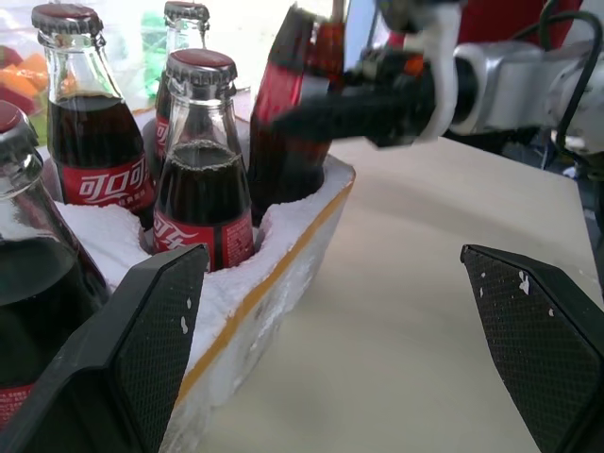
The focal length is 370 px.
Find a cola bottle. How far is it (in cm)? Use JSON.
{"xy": [95, 141], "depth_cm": 19.7}
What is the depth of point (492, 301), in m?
0.09
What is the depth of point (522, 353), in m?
0.08
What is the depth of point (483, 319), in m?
0.09
